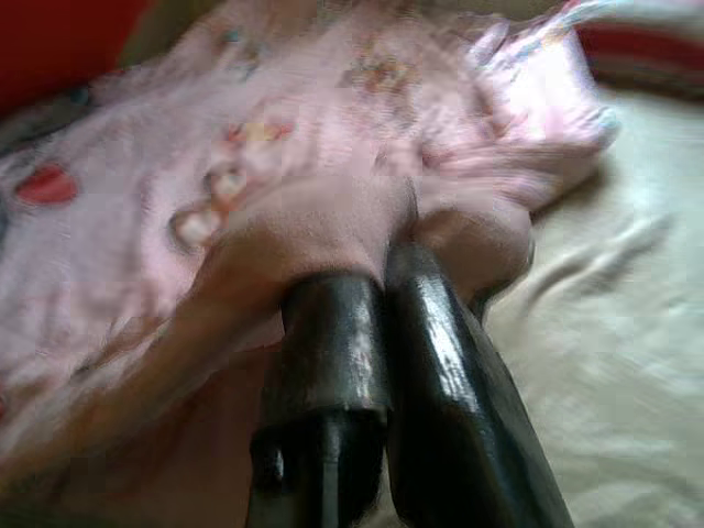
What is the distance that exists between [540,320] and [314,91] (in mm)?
650

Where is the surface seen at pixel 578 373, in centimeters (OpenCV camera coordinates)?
(22.3, 11.2, 42.2)

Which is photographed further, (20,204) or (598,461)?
(20,204)

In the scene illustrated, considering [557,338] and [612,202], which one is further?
[612,202]

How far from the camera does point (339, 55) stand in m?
1.01

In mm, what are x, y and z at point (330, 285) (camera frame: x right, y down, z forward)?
(-3, 4, 66)

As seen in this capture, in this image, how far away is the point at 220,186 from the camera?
0.62m

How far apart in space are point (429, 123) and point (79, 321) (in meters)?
0.64

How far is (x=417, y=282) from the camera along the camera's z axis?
0.237 ft

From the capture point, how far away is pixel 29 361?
1.260 ft

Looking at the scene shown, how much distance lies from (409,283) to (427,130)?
0.76 metres

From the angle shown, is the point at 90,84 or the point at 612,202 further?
the point at 90,84

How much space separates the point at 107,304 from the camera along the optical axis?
43.5 centimetres

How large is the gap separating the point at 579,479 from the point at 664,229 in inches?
14.92

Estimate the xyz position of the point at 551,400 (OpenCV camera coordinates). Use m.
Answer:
(0.185, 0.130, 0.397)

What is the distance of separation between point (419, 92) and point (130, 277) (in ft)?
2.19

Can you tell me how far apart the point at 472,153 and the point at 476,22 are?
1.881ft

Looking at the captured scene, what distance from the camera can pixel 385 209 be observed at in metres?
0.09

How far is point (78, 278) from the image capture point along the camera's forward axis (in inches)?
18.12

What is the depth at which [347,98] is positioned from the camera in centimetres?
87.8

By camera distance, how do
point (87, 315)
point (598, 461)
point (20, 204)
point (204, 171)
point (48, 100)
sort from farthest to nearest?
point (48, 100) → point (204, 171) → point (20, 204) → point (87, 315) → point (598, 461)

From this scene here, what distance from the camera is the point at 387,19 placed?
102.9cm

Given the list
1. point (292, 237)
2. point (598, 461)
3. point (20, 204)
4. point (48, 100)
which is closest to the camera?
point (292, 237)
